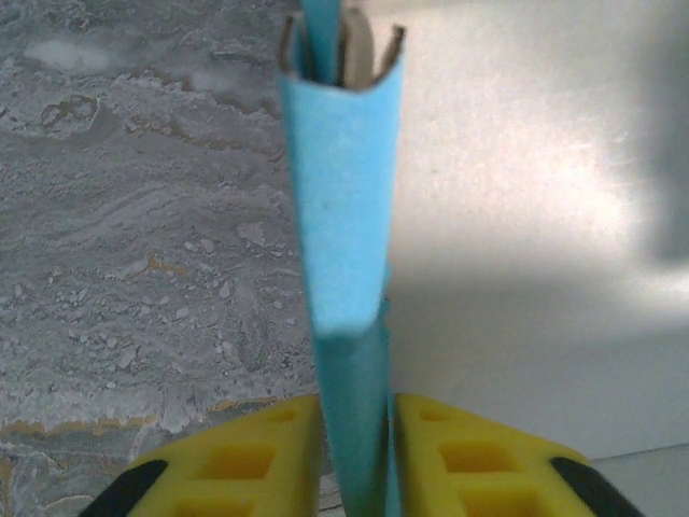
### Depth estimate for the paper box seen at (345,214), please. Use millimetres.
The depth is 53 millimetres.

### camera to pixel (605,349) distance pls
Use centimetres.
It's about 13.3 centimetres away.

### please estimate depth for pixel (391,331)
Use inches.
Pixel (391,331) sits about 5.4 inches away.

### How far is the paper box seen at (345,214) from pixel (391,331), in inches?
Roughly 3.5 inches in a straight line.

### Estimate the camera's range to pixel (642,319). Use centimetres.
I'd say 13.5 centimetres.

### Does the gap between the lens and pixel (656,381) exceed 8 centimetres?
yes

